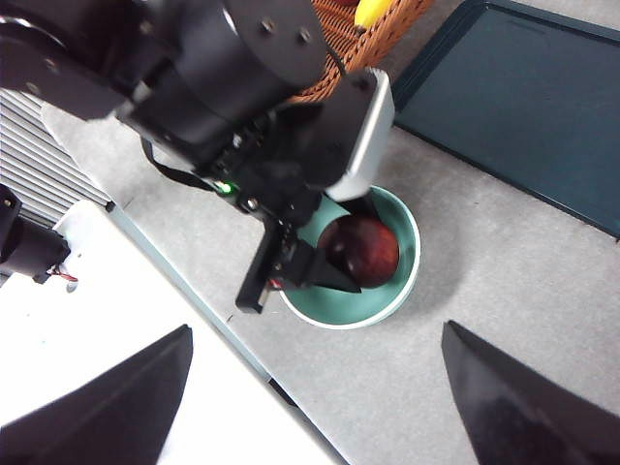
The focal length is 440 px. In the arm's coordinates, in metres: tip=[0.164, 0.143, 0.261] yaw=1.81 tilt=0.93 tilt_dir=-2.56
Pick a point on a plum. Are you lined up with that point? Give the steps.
Plum: pixel (360, 246)
Spot straight below the gripper: (451, 414)
Gap right in the picture ≈ -0.038 m
Gap up in the picture ≈ 0.107 m
Picture right, in the arm's axes = (cos(yaw), sin(yaw)) = (cos(1.81), sin(1.81)) = (-0.237, 0.972)
Picture up, in the arm's axes = (-sin(yaw), cos(yaw)) = (-0.972, -0.237)
Move = gap right * picture right + gap up * picture up = -0.038 * (-0.237, 0.972) + 0.107 * (-0.972, -0.237) = (-0.095, -0.062) m
New position = tip + move = (0.164, 0.143) + (-0.095, -0.062) = (0.069, 0.081) m
Distance to move = sqrt((-0.095)^2 + (-0.062)^2) = 0.113 m
Lined up (within 0.02 m)? 0.113 >= 0.02, so no
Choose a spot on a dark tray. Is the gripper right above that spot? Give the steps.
Dark tray: pixel (513, 86)
Spot straight below the gripper: (451, 414)
Gap right in the picture ≈ 0.094 m
Gap up in the picture ≈ 0.272 m
Picture right, in the arm's axes = (cos(yaw), sin(yaw)) = (cos(1.81), sin(1.81)) = (-0.237, 0.972)
Picture up, in the arm's axes = (-sin(yaw), cos(yaw)) = (-0.972, -0.237)
Move = gap right * picture right + gap up * picture up = 0.094 * (-0.237, 0.972) + 0.272 * (-0.972, -0.237) = (-0.287, 0.027) m
New position = tip + move = (0.164, 0.143) + (-0.287, 0.027) = (-0.123, 0.170) m
Distance to move = sqrt((-0.287)^2 + 0.027^2) = 0.288 m
Lined up (within 0.02 m)? 0.288 >= 0.02, so no
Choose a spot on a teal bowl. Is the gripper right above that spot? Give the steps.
Teal bowl: pixel (330, 309)
Spot straight below the gripper: (451, 414)
Gap right in the picture ≈ -0.080 m
Gap up in the picture ≈ 0.078 m
Picture right, in the arm's axes = (cos(yaw), sin(yaw)) = (cos(1.81), sin(1.81)) = (-0.237, 0.972)
Picture up, in the arm's axes = (-sin(yaw), cos(yaw)) = (-0.972, -0.237)
Move = gap right * picture right + gap up * picture up = -0.080 * (-0.237, 0.972) + 0.078 * (-0.972, -0.237) = (-0.057, -0.096) m
New position = tip + move = (0.164, 0.143) + (-0.057, -0.096) = (0.107, 0.047) m
Distance to move = sqrt((-0.057)^2 + (-0.096)^2) = 0.112 m
Lined up (within 0.02 m)? 0.112 >= 0.02, so no
